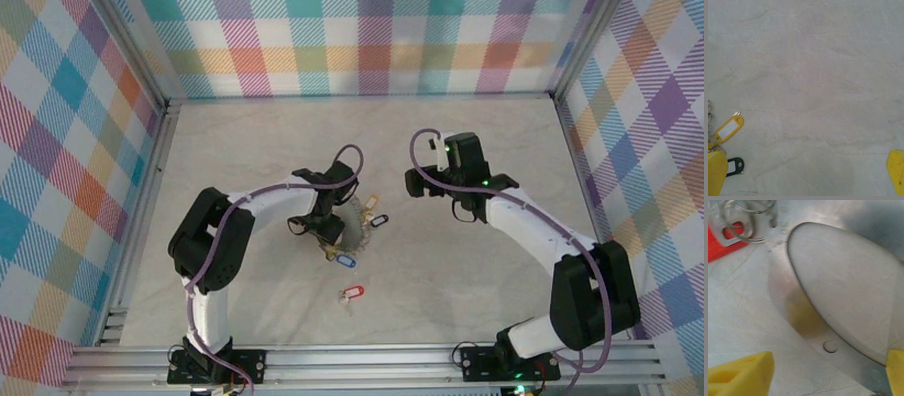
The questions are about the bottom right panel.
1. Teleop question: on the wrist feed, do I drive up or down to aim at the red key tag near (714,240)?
The answer is up.
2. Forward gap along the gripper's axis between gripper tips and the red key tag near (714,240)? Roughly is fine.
Looks like 3 cm.
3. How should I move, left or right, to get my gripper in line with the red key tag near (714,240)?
Left!
